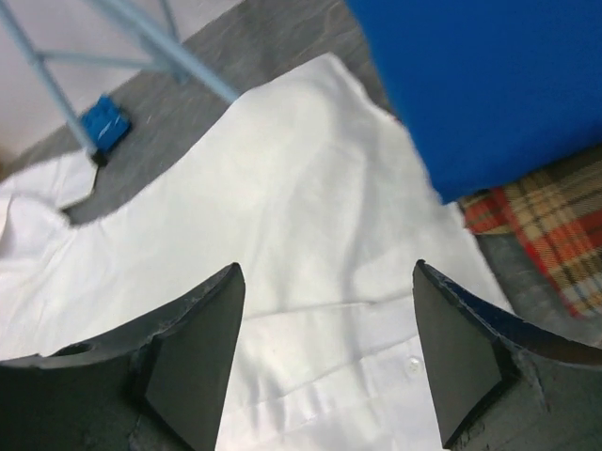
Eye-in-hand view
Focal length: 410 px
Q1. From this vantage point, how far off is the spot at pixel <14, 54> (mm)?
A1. Its depth is about 623mm.

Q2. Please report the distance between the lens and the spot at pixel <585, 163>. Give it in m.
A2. That's 0.20m.

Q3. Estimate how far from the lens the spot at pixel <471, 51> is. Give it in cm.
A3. The camera is 23cm from the spot at pixel <471, 51>.

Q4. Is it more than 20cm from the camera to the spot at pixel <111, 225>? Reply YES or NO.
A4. YES

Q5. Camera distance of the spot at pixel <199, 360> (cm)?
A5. It's roughly 10cm from the lens.

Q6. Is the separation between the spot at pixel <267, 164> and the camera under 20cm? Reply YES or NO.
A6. NO

